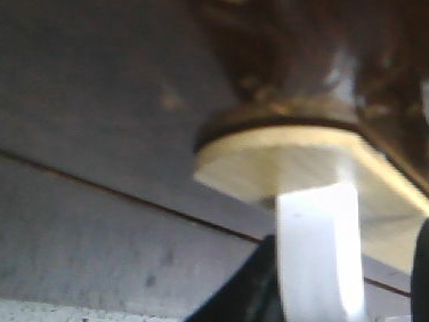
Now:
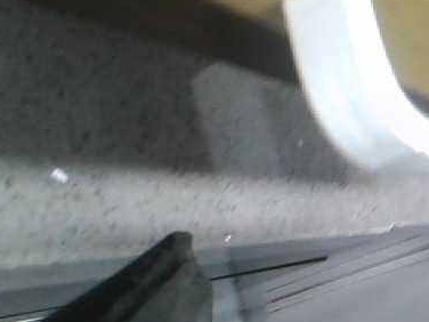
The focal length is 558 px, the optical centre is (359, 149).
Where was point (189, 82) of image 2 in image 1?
out of view
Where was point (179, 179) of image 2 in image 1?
out of view
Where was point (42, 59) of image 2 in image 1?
out of view
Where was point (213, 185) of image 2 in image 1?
out of view
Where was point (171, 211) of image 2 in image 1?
out of view
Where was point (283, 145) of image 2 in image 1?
out of view
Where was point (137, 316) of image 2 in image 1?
on the gripper
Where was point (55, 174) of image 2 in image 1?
out of view
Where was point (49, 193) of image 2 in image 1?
out of view
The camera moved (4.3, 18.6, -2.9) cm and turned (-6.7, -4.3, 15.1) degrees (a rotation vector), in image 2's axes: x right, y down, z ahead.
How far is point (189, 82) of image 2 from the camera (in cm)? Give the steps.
Match in image 1: out of view, so can't triangulate
Depth ≈ 27.3 cm
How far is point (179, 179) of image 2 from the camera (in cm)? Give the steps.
Match in image 1: out of view, so can't triangulate
Depth ≈ 24.2 cm
